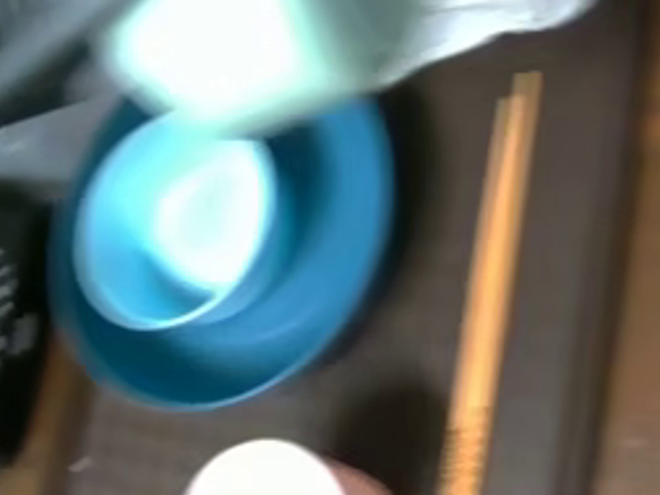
1. Say which is nearer to the lens: the point at column 429, row 438 or the point at column 298, row 457.
the point at column 298, row 457
2. Camera distance of the point at column 322, row 207?
45.9 cm
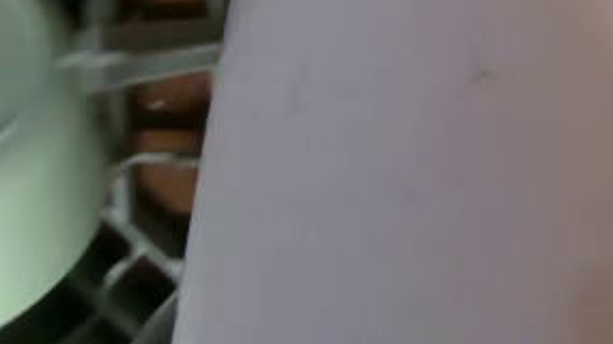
3. Say which is nearer to the lens: the point at column 525, row 314 or the point at column 20, row 188.
the point at column 525, row 314
4. Camera distance of the point at column 31, row 239?
18.2 cm
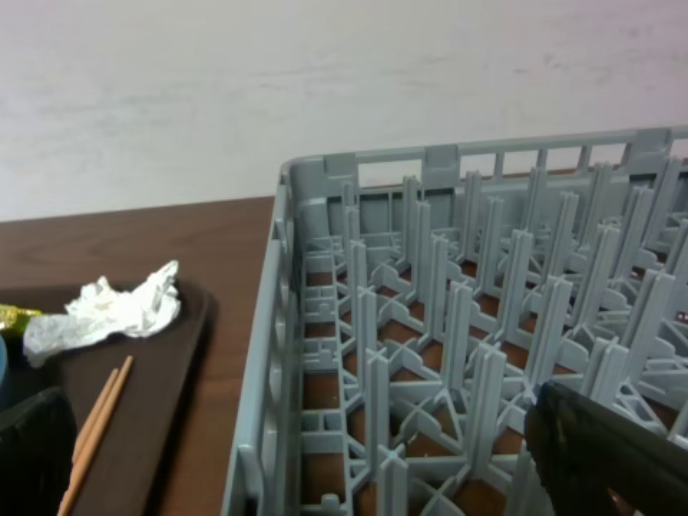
5. Camera distance of the point at column 119, row 116?
54.4 cm
